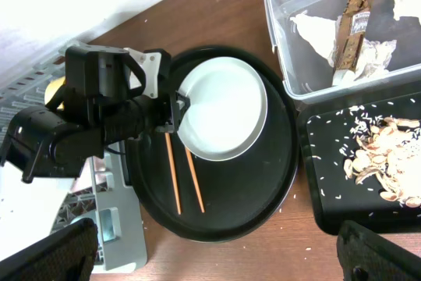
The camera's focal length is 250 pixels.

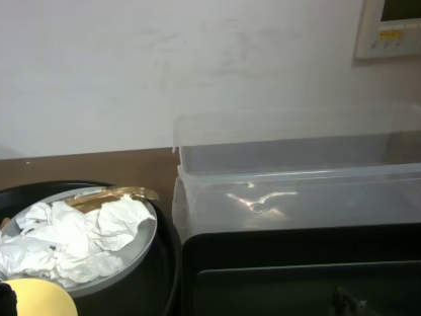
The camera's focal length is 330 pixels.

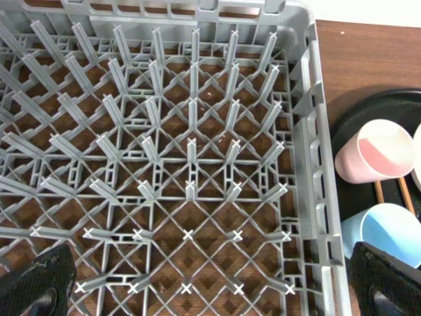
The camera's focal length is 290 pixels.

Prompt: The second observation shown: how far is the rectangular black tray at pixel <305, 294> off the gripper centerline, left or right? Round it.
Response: 12 cm right

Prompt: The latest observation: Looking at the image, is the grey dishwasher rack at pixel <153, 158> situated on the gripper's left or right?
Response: left

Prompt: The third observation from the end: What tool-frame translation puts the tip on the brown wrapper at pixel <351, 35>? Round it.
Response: 19 cm right, 6 cm up, 31 cm forward

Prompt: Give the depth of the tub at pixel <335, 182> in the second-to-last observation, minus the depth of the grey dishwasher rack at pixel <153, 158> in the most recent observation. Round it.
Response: -10 cm

